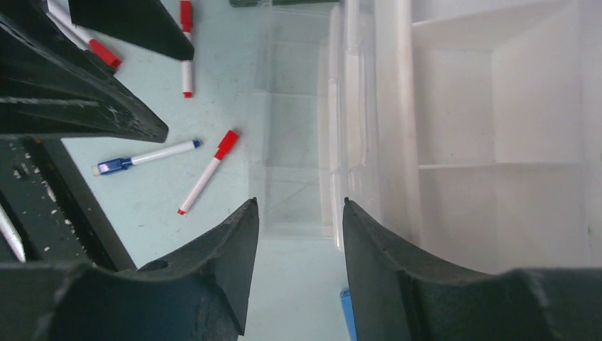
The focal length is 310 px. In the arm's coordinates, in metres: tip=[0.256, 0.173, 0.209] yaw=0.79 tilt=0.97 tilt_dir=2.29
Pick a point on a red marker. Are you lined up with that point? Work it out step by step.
Red marker: at (187, 74)
Where the gripper would land if lowered straight down: (283, 197)
Error right in the image ~ -0.106 m
Error up in the image ~ 0.134 m
Image right, in the arm's axes = (cos(yaw), sin(yaw)) = (cos(0.79), sin(0.79)) = (0.704, 0.710)
Image up, in the arm's axes = (-sin(yaw), cos(yaw)) = (-0.710, 0.704)
Move = error right * image right + error up * image up = -0.106 * (0.704, 0.710) + 0.134 * (-0.710, 0.704) = (-0.170, 0.019) m
Goal = tip + move = (0.256, 0.173) + (-0.170, 0.019) = (0.086, 0.192) m
Length of the move = sqrt((-0.170)**2 + 0.019**2) = 0.171 m
Lined up (within 0.02 m)? 0.171 >= 0.02, so no
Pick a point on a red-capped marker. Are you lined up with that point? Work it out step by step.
Red-capped marker: at (228, 141)
Where the gripper would land if lowered straight down: (283, 197)
Error right in the image ~ -0.060 m
Error up in the image ~ 0.060 m
Image right, in the arm's axes = (cos(yaw), sin(yaw)) = (cos(0.79), sin(0.79)) = (0.704, 0.710)
Image up, in the arm's axes = (-sin(yaw), cos(yaw)) = (-0.710, 0.704)
Move = error right * image right + error up * image up = -0.060 * (0.704, 0.710) + 0.060 * (-0.710, 0.704) = (-0.085, 0.000) m
Goal = tip + move = (0.256, 0.173) + (-0.085, 0.000) = (0.171, 0.173) m
Length of the move = sqrt((-0.085)**2 + 0.000**2) = 0.085 m
Lined up (within 0.02 m)? 0.085 >= 0.02, so no
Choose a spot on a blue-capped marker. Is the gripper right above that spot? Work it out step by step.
Blue-capped marker: at (118, 165)
Where the gripper would land if lowered straight down: (283, 197)
Error right in the image ~ -0.174 m
Error up in the image ~ 0.033 m
Image right, in the arm's axes = (cos(yaw), sin(yaw)) = (cos(0.79), sin(0.79)) = (0.704, 0.710)
Image up, in the arm's axes = (-sin(yaw), cos(yaw)) = (-0.710, 0.704)
Move = error right * image right + error up * image up = -0.174 * (0.704, 0.710) + 0.033 * (-0.710, 0.704) = (-0.146, -0.100) m
Goal = tip + move = (0.256, 0.173) + (-0.146, -0.100) = (0.110, 0.073) m
Length of the move = sqrt((-0.146)**2 + (-0.100)**2) = 0.177 m
Lined up (within 0.02 m)? 0.177 >= 0.02, so no
